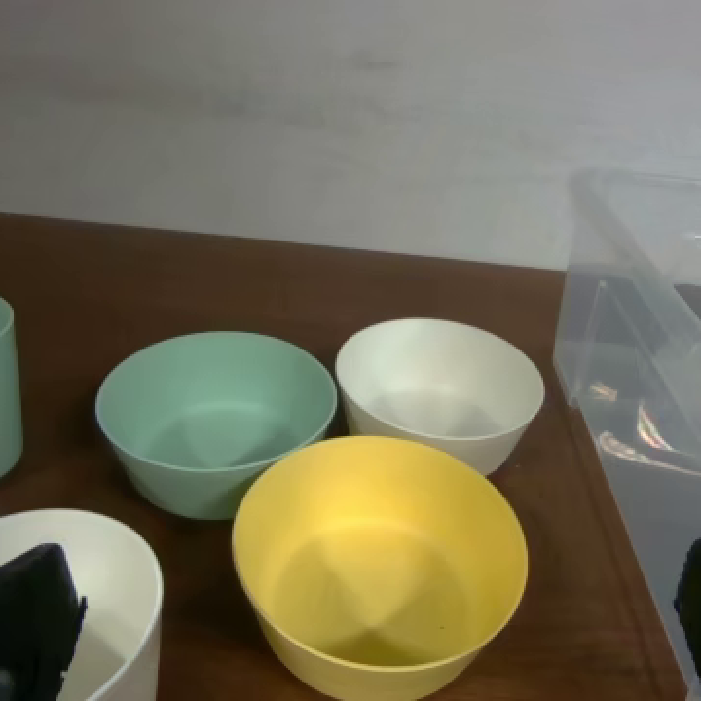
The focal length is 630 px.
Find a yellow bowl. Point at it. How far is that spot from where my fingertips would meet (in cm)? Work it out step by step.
Where the fingertips would meet: at (379, 575), depth ~ 9.5 cm
Yellow bowl: at (376, 532), depth ~ 30.7 cm
Ahead = object depth - fingertip depth = 30.7 - 9.5 = 21.2 cm
Right of the fingertips ~ -0.4 cm
Down from the fingertips ~ 5.4 cm
Total distance = sqrt(ahead**2 + right**2 + down**2) = sqrt(21.2**2 + (-0.4)**2 + 5.4**2) = 21.9 cm
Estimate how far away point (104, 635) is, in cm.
21.3
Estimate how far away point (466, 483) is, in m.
0.29
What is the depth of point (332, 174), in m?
0.58
